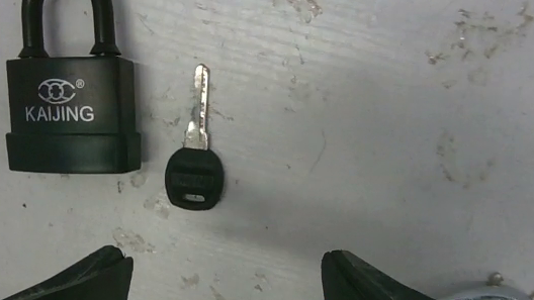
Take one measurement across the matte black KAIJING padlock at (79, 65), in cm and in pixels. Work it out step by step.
Actual size ~ 5.2 cm
Edge pixels: (7, 65), (132, 65)
Size in the image = 132 - 7 = 125 px
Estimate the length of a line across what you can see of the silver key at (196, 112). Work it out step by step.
Actual size ~ 3.5 cm
Edge pixels: (196, 69), (196, 148)
Size in the image = 148 - 69 = 79 px
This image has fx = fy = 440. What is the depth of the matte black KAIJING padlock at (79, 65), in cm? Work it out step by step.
Depth = focal length * actual size / size in the image = 440 * 5.2 / 125 = 18.3 cm
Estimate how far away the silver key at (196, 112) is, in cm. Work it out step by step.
Depth = focal length * actual size / size in the image = 440 * 3.5 / 79 = 19.5 cm
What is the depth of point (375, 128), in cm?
18.1
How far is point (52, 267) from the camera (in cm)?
23.1
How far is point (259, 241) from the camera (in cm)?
20.3
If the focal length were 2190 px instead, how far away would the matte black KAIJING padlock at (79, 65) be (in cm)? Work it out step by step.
Depth = focal length * actual size / size in the image = 2190 * 5.2 / 125 = 91.1 cm
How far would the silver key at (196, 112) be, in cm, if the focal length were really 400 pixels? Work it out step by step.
Depth = focal length * actual size / size in the image = 400 * 3.5 / 79 = 17.7 cm
